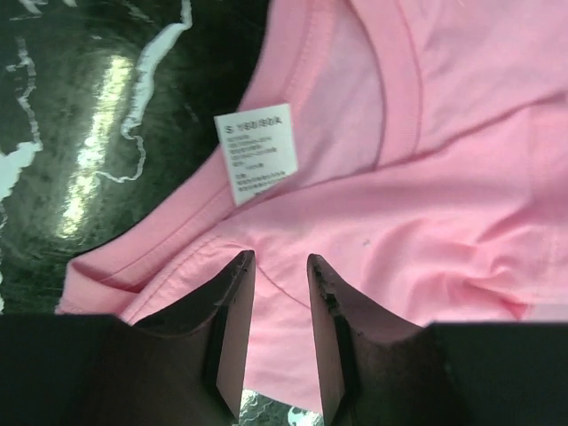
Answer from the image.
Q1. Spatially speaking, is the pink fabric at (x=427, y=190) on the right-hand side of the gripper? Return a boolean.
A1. True

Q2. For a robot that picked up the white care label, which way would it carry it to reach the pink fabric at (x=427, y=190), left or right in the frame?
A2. Right

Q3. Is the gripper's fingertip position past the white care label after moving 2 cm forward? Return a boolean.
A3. False

